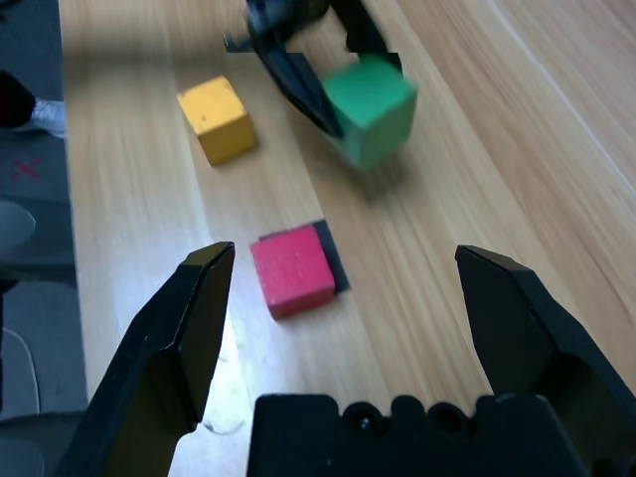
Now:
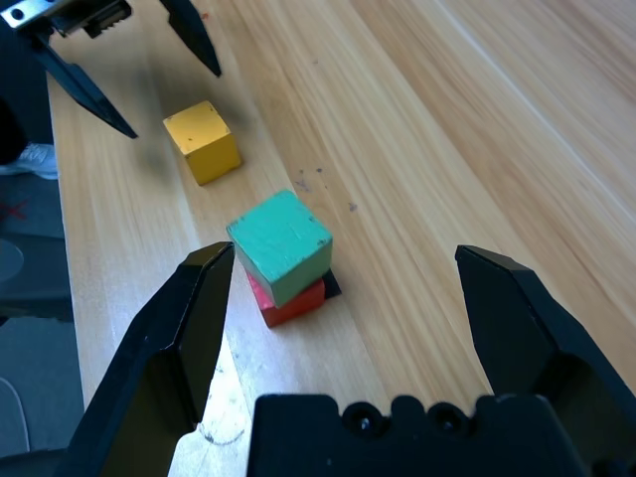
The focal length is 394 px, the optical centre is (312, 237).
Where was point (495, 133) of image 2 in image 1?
[524, 129]
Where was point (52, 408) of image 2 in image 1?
[60, 365]
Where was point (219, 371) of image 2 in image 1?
[222, 362]
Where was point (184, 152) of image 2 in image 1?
[197, 131]
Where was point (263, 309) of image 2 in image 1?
[270, 303]
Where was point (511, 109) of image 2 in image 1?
[543, 104]
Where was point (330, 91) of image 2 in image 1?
hidden
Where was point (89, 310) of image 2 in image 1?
[95, 289]
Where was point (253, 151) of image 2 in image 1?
[269, 133]
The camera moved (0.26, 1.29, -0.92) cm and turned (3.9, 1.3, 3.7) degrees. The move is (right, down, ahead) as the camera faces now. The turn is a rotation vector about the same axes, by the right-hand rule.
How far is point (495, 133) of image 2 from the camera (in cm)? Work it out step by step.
In image 1: (524, 129)
Lens distortion: small
Without the rotation = (524, 129) rotated by (-3.9, -1.3, -3.7) degrees = (503, 146)
Parallax in y = 146 − 133 = 13 px
Pixels from centre = 146 − 237 = -91 px
Depth = (focal length × move down − pixels from centre × move ahead) / parallax = (394 × 1.29 − (-91) × (-0.92)) / 13 = (508.26 − 83.72) / 13 = 424.54 / 13 = 32.7 cm
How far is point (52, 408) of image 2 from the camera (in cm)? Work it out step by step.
In image 1: (60, 365)
Lens distortion: small
Without the rotation = (60, 365) rotated by (-3.9, -1.3, -3.7) degrees = (50, 415)
Parallax in y = 415 − 408 = 7 px, too small to triangulate
Estimated depth ≈ 96.3 cm
